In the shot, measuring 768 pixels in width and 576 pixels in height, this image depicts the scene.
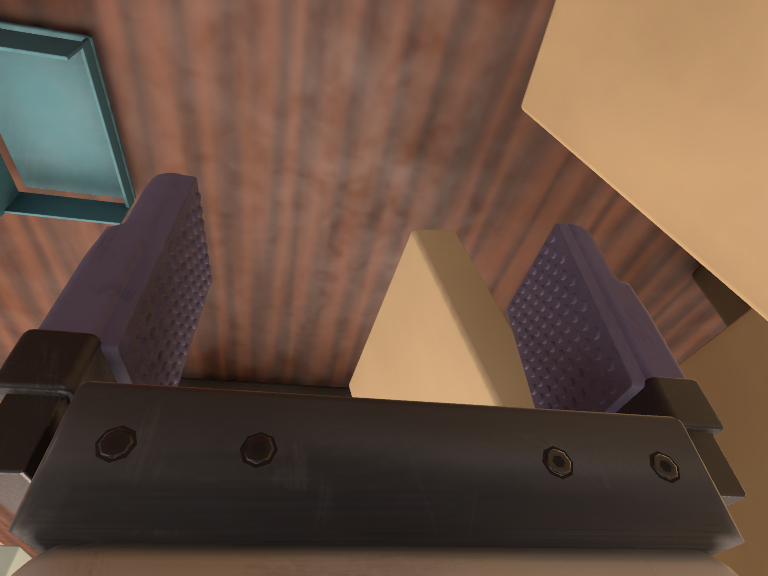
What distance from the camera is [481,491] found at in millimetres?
61

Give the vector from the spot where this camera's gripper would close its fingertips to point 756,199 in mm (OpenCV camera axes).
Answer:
(112, -16, 0)

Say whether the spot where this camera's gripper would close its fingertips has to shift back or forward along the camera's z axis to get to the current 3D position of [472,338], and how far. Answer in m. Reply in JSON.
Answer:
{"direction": "forward", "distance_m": 0.094}

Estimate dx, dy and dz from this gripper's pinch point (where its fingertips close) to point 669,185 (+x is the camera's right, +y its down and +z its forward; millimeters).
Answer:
(102, -25, 25)

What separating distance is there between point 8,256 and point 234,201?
0.28 metres

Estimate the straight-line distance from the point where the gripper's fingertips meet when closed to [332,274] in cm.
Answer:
41.4

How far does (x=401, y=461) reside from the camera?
0.06m

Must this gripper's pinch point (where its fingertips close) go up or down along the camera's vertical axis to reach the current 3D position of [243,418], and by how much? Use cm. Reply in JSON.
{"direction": "down", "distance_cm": 2.9}

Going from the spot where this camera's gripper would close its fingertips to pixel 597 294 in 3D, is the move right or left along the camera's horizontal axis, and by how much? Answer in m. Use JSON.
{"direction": "right", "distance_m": 0.053}

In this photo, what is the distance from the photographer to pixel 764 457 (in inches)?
12.17

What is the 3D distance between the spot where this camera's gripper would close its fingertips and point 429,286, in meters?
0.13

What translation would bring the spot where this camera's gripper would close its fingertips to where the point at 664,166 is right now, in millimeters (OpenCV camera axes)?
(100, -32, 25)

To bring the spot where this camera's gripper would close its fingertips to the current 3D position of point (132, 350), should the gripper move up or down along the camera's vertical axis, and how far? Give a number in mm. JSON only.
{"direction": "down", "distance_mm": 22}

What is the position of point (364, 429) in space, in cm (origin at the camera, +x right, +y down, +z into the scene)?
(-0.3, 2.0, 6.5)

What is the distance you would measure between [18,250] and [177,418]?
0.58m

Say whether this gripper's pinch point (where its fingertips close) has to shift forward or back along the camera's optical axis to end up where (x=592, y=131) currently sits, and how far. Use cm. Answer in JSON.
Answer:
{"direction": "forward", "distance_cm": 5.2}

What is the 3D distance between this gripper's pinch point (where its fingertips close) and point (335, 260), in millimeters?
398

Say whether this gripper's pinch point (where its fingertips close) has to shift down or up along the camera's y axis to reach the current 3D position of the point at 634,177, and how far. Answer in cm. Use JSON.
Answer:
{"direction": "up", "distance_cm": 3.1}

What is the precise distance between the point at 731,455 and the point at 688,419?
0.34 metres

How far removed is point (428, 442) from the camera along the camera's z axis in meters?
0.07
